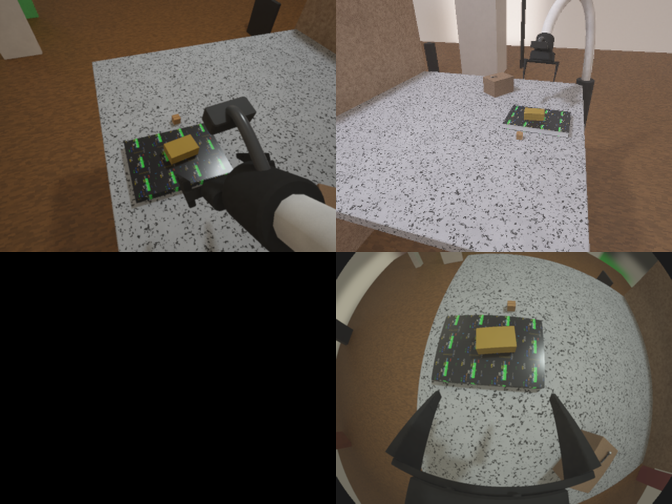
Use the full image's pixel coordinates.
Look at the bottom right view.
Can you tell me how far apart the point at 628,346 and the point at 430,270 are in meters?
2.457

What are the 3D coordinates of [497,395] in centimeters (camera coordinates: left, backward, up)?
(1.2, -23.3, -3.4)

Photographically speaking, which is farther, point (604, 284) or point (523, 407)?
point (604, 284)

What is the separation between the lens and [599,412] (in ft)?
0.764

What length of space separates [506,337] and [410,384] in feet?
3.431

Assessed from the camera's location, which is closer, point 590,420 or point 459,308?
point 590,420

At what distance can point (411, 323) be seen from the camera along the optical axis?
3.084 feet

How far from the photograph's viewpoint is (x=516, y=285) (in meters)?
0.288

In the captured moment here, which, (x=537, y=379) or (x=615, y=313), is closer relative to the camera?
(x=537, y=379)

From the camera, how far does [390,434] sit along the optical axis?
0.734 meters

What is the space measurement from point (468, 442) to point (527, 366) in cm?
19.2

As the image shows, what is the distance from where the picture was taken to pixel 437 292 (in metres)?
1.019

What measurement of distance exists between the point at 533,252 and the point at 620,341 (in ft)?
7.721

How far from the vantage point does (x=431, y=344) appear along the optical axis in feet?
0.809

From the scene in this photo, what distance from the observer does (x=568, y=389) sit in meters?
0.240

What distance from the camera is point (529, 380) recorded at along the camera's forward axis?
0.219m

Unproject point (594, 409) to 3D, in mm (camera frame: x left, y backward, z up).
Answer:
(-224, -234, -79)
